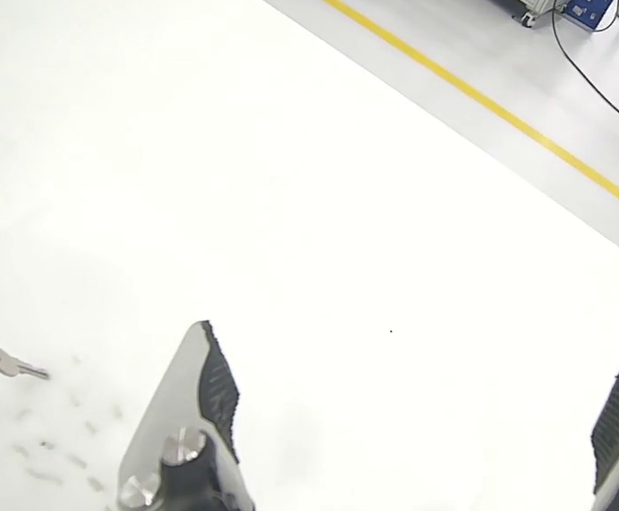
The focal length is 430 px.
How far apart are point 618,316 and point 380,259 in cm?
20.9

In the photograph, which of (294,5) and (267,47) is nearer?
(267,47)

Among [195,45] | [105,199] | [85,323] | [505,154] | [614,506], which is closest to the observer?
[614,506]

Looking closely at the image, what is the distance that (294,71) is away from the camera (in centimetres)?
43.4

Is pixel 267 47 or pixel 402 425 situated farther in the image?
pixel 267 47

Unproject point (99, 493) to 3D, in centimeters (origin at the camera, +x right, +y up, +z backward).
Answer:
(-9.4, -10.6, -20.0)

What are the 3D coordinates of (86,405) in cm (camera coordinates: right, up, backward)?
(-10.7, -7.3, -22.2)

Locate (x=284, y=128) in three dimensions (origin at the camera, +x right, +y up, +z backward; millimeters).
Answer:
(-17, 106, -379)

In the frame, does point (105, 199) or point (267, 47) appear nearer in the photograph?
point (105, 199)

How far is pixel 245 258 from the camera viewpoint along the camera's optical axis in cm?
29.0

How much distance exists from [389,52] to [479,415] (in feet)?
6.892

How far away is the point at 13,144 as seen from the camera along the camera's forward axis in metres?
0.321

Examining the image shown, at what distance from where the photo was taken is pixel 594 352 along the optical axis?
0.283 meters

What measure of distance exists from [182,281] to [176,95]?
181 mm

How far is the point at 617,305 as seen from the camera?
0.317 m

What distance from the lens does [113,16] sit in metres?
0.430

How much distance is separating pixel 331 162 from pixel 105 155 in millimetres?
161

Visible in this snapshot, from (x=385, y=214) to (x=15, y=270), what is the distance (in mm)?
236

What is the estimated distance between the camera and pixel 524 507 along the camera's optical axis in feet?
0.695

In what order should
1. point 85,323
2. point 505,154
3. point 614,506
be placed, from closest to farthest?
point 614,506 → point 85,323 → point 505,154

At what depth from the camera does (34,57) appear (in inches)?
14.85

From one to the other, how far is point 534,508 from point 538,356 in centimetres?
10.4

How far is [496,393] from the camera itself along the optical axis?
0.832 ft
